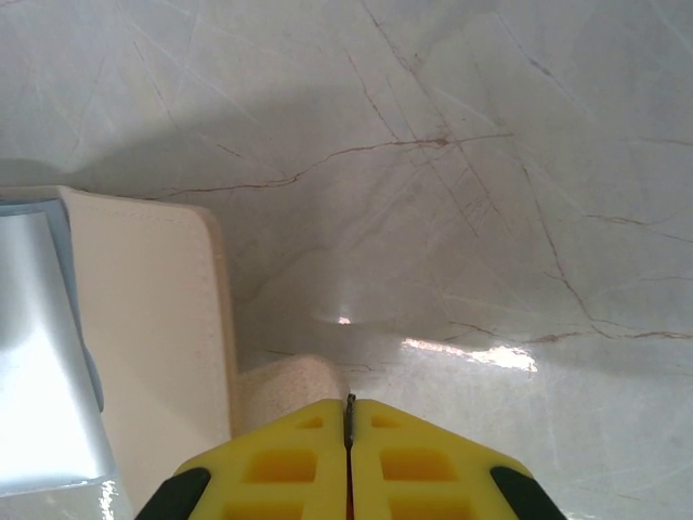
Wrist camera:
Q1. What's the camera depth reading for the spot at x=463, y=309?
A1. 10.6 cm.

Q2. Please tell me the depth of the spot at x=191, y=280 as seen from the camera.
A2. 9.1 cm.

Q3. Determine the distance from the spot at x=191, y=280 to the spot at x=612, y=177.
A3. 9.1 cm.

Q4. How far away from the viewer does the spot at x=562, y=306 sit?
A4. 9.9 cm.

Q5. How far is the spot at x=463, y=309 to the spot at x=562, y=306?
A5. 2.2 cm.

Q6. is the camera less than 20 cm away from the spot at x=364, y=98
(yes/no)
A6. Yes.

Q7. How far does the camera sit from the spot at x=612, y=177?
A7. 8.8 cm.

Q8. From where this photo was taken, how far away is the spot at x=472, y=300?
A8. 10.4 cm.

